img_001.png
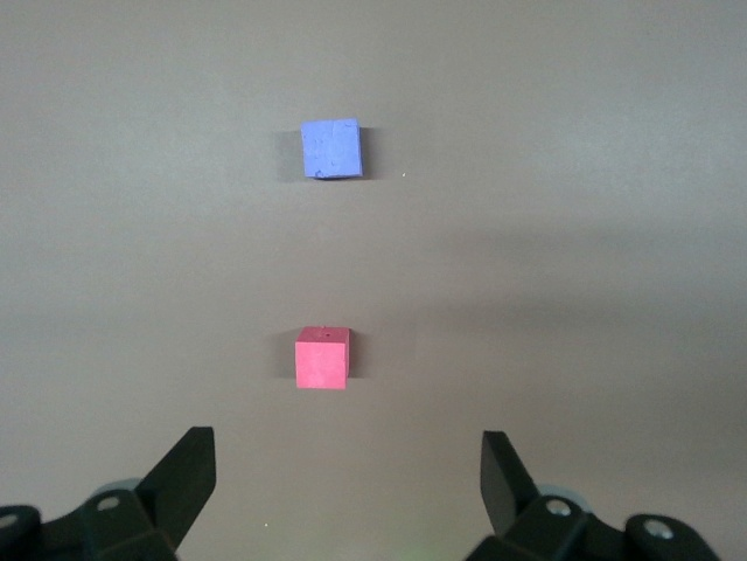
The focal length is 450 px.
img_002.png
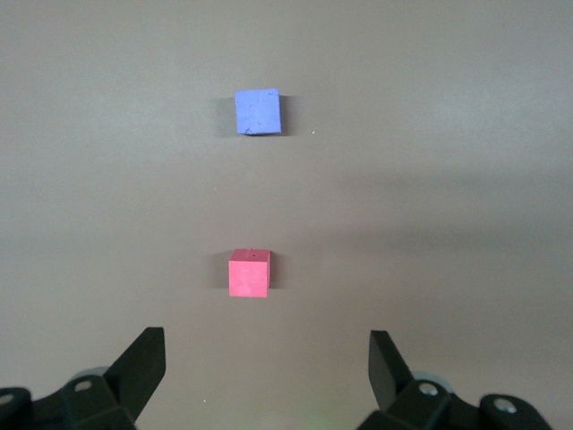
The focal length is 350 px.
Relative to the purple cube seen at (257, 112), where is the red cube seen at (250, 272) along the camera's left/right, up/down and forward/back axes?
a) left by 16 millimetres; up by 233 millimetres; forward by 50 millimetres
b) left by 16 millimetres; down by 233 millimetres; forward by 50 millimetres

b)

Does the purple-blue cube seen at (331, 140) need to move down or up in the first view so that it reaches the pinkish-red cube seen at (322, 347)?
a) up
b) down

b)

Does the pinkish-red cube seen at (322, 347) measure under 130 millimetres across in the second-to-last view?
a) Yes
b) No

a)

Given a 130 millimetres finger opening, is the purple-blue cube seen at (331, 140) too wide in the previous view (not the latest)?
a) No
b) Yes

a)

